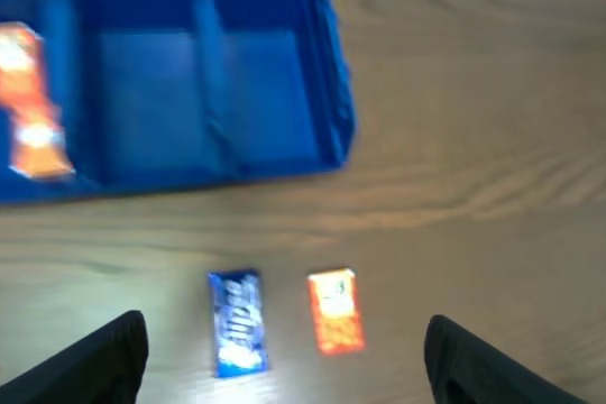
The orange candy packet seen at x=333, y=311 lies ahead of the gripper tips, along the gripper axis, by 148 mm.
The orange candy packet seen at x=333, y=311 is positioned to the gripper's right.
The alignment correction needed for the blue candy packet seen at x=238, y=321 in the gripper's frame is 37 mm left and 118 mm down.
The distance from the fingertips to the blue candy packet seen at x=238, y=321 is 174 mm.
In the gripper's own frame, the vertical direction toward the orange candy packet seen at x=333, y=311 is down.
